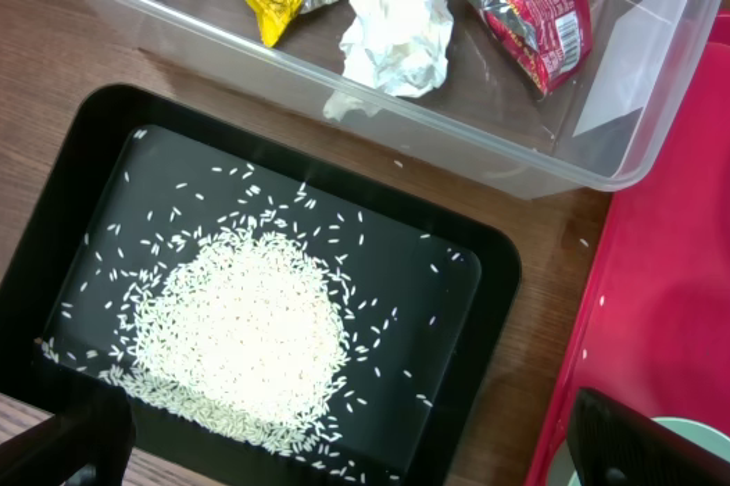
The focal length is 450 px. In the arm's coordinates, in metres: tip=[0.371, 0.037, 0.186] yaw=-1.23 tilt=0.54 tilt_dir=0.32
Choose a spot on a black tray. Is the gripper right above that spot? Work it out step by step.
Black tray: pixel (136, 133)
Spot straight below the gripper: (347, 330)
Offset right in the image ≈ -0.137 m
Offset up in the image ≈ 0.123 m
Image right, in the arm's axes = (cos(yaw), sin(yaw)) = (cos(-1.23), sin(-1.23)) = (0.334, -0.942)
Image up, in the arm's axes = (-sin(yaw), cos(yaw)) = (0.942, 0.334)
Move = offset right · image right + offset up · image up = -0.137 · (0.334, -0.942) + 0.123 · (0.942, 0.334) = (0.070, 0.170) m
Goal = tip + move = (0.371, 0.037) + (0.070, 0.170) = (0.441, 0.207) m
Distance to move = √(0.070² + 0.170²) = 0.184 m
Lined up (within 0.02 m)? 0.184 ≥ 0.02, so no
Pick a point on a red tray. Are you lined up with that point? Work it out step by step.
Red tray: pixel (689, 313)
Spot straight below the gripper: (347, 330)
Offset right in the image ≈ 0.224 m
Offset up in the image ≈ 0.012 m
Image right, in the arm's axes = (cos(yaw), sin(yaw)) = (cos(-1.23), sin(-1.23)) = (0.334, -0.942)
Image up, in the arm's axes = (-sin(yaw), cos(yaw)) = (0.942, 0.334)
Move = offset right · image right + offset up · image up = 0.224 · (0.334, -0.942) + 0.012 · (0.942, 0.334) = (0.086, -0.207) m
Goal = tip + move = (0.371, 0.037) + (0.086, -0.207) = (0.457, -0.170) m
Distance to move = √(0.086² + (-0.207)²) = 0.224 m
Lined up (within 0.02 m)? 0.224 ≥ 0.02, so no
